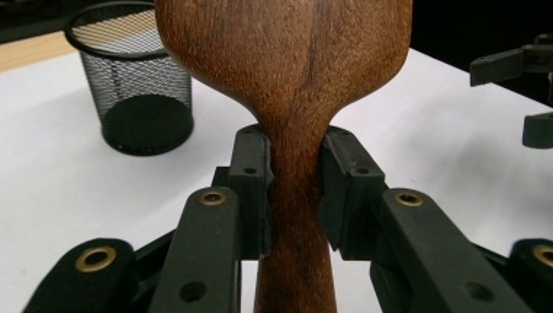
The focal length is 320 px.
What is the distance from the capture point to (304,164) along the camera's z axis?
9.1 cm

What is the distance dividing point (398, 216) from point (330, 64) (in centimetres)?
4.4

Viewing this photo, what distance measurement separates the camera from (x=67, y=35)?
20.9 centimetres

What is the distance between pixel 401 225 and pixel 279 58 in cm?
5.1

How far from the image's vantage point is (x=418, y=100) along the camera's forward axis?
0.400m

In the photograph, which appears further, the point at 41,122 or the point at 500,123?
the point at 500,123

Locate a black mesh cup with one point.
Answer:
(132, 80)

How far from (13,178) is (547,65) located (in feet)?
1.407

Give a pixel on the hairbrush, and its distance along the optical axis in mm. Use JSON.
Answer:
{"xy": [291, 65], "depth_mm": 84}

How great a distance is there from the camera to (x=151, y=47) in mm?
266

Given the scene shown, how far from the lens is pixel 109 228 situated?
0.730 feet

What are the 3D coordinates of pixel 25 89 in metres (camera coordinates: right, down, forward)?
(-0.252, -0.068, 0.309)

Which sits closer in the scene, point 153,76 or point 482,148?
point 153,76

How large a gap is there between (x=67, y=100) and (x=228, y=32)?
0.983 feet

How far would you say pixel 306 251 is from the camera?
90mm

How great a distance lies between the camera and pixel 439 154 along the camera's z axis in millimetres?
335

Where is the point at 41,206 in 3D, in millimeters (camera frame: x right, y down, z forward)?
(-171, 37, 225)

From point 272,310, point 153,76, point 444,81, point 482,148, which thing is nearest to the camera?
point 272,310

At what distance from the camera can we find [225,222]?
64 mm
